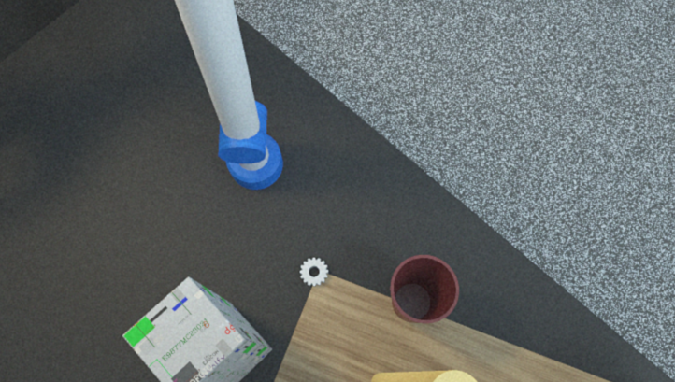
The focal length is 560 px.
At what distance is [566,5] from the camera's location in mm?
1583

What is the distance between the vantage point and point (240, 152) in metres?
0.612

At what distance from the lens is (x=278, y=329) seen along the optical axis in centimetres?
66.3

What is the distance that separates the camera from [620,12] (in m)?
1.573

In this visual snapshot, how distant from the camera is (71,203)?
2.348 feet

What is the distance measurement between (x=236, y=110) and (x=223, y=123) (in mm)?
41

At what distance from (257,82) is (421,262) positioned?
0.347 m

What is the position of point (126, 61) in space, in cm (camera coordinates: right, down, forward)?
(-29.1, -17.9, 77.9)

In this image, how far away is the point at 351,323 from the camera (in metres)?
0.663

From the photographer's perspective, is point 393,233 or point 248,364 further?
point 393,233

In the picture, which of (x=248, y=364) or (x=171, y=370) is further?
(x=248, y=364)

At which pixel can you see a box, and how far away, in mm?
(196, 343), 473 mm

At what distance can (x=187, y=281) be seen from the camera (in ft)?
1.607

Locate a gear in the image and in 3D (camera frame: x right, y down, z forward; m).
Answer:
[310,265], at (-0.032, 0.091, 0.676)

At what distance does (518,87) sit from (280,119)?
37.77 inches

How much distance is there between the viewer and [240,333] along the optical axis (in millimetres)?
484

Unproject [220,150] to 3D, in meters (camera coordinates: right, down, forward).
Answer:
(-0.127, -0.043, 0.607)

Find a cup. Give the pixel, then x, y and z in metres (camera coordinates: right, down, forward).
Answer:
(423, 290), at (0.104, 0.120, 0.671)

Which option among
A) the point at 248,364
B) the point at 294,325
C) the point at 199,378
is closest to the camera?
the point at 199,378

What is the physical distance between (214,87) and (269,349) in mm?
312
